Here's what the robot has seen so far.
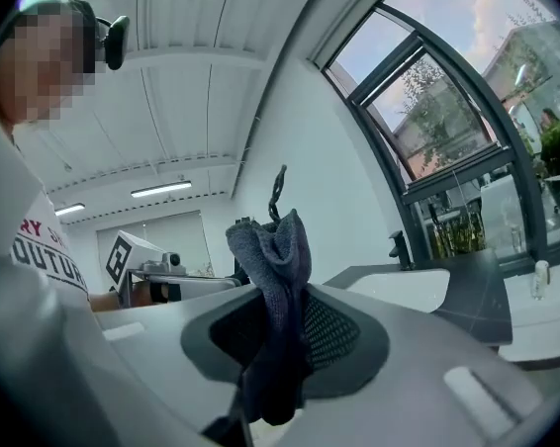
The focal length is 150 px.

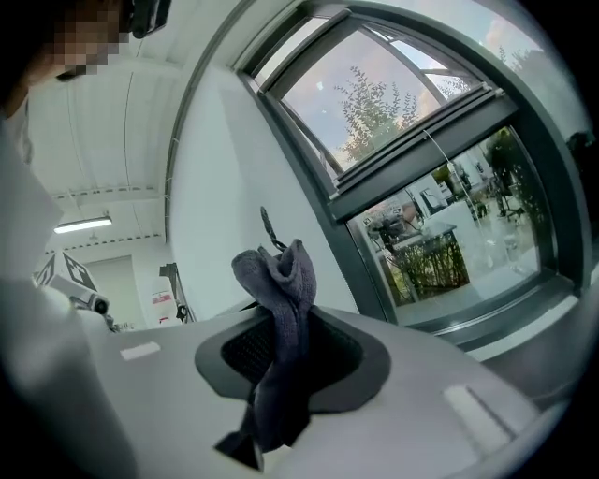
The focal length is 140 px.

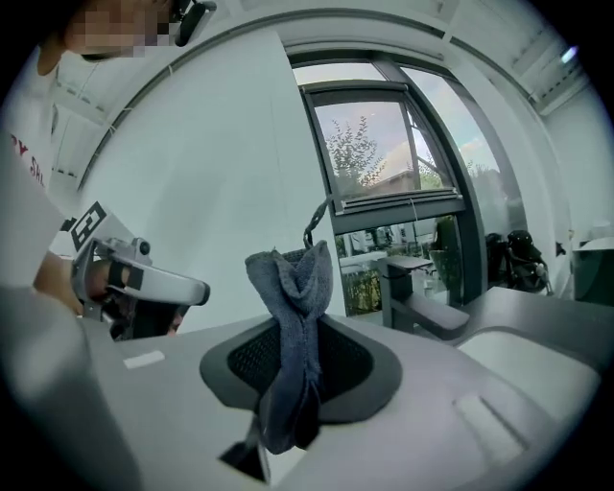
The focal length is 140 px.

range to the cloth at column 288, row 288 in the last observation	8.8 cm
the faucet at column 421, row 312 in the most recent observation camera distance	13.8 cm
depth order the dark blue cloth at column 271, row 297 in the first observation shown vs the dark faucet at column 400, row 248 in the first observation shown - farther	the dark faucet
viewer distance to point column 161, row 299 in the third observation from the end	12.7 cm
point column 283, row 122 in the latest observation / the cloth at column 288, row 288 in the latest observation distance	43.7 cm
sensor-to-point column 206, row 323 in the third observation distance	31.7 cm
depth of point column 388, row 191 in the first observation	81.8 cm
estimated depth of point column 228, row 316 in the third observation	31.2 cm
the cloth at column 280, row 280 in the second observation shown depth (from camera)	9.4 cm
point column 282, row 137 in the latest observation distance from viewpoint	32.9 cm
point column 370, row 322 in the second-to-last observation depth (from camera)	7.0 cm
